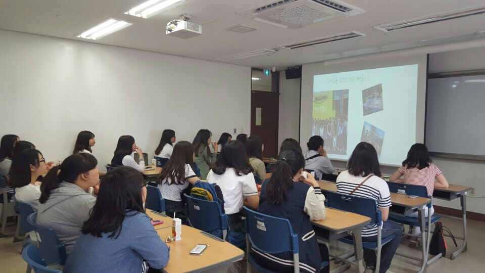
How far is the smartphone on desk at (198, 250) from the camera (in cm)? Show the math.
Opposite edges: (189, 253), (208, 245)
Physical span ≈ 12.1 cm
Span in pixels = √((208 - 189)² + (253 - 245)²) = 21 px
Focal length ≈ 330 px
Distance from the camera = focal length × physical span / span in pixels = 330 × 12.1 / 21 = 190.1 cm
